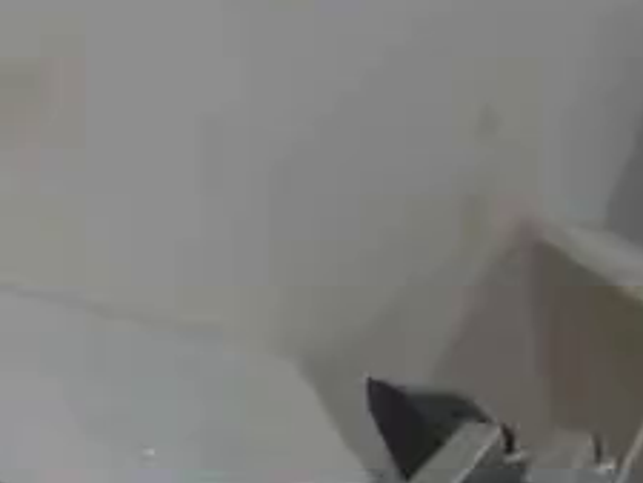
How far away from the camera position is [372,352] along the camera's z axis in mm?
767

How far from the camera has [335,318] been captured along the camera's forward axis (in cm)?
74.8

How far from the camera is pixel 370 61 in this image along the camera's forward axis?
689 mm

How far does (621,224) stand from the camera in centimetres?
79.2

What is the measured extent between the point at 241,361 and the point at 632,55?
37.3cm

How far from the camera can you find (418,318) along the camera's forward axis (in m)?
0.769

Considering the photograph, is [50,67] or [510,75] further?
[510,75]

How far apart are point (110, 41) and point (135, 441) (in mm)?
276

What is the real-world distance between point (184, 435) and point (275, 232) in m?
0.206

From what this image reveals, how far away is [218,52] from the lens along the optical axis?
654mm

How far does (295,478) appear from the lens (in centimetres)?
55.3

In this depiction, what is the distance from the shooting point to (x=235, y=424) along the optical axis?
23.37 inches

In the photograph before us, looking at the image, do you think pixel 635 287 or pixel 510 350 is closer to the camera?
pixel 635 287

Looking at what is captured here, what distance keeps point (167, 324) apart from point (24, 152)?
171 millimetres

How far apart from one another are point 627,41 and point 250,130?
11.53 inches

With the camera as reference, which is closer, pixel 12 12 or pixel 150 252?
pixel 12 12

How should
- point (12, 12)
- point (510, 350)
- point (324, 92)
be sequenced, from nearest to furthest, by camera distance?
point (12, 12) → point (324, 92) → point (510, 350)

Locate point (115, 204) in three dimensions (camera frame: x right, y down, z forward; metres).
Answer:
(-0.151, -0.027, 0.667)

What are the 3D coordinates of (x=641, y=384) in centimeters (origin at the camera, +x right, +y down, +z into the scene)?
(21.4, 9.6, 70.0)

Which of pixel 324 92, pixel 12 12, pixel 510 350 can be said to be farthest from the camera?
pixel 510 350

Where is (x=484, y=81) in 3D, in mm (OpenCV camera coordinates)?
(116, -119, 720)

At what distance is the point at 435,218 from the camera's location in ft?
2.445

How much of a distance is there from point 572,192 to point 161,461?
1.354 feet
